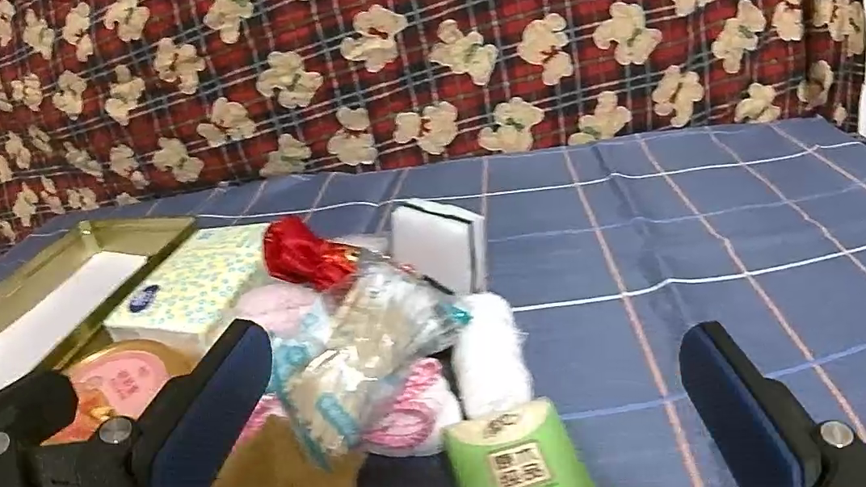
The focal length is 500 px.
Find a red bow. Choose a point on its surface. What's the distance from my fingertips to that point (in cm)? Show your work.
Where the fingertips would meet: pixel (478, 318), depth ≈ 12.9 cm
Red bow: pixel (300, 258), depth ≈ 23.9 cm
Ahead = object depth − fingertip depth = 23.9 − 12.9 = 11.0 cm
Right of the fingertips ≈ -9.0 cm
Down from the fingertips ≈ 0.2 cm
Straight-line distance = √(ahead² + right² + down²) = √(11.0² + (-9.0)² + 0.2²) = 14.2 cm
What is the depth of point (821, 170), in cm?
40.5
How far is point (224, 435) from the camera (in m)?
0.079
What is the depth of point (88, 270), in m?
0.392
